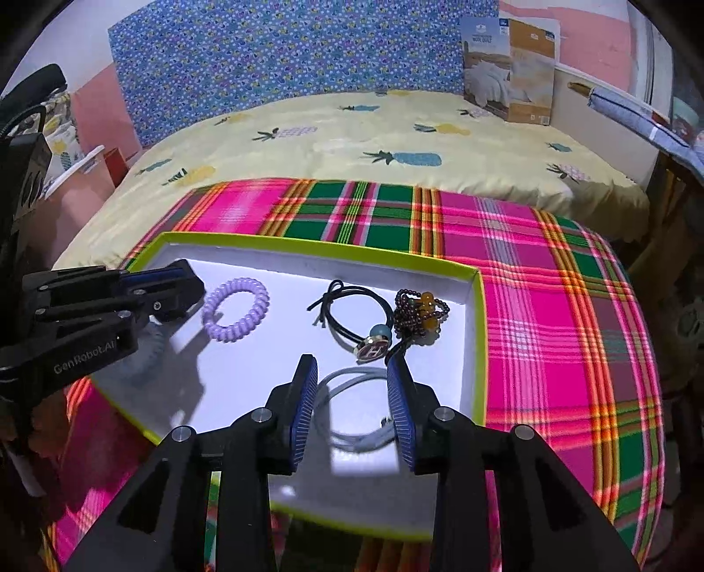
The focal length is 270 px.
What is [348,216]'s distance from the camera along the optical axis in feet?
0.829

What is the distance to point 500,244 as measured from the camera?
21.7 centimetres

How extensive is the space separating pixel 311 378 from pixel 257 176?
0.516 meters

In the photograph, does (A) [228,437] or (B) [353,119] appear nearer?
(A) [228,437]

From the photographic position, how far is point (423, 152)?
541mm

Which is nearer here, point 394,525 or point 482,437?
point 482,437

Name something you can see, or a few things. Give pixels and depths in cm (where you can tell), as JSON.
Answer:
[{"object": "grey hair tie", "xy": [352, 409]}, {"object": "charm", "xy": [361, 313], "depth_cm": 17.9}, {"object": "plaid cloth", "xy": [550, 308], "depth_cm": 16.9}, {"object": "purple spiral hair tie", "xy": [236, 315]}, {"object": "pale yellow pineapple quilt", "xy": [396, 132], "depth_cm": 64.9}]

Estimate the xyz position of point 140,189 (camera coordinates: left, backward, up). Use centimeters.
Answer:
(61.7, -57.3, 31.0)

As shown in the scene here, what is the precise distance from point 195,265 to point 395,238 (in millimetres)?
184

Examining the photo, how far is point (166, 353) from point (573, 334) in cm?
30.5

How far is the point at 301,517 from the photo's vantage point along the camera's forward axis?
8.3cm

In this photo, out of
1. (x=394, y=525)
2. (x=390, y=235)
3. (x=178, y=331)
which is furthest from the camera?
(x=390, y=235)

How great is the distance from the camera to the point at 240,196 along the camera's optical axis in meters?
0.298

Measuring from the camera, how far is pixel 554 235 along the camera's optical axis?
0.220m

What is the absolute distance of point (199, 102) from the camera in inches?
35.24

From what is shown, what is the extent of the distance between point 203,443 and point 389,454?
0.093 metres

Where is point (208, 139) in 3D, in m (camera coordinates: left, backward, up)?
(0.524, -0.778, 0.574)

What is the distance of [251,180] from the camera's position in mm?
322
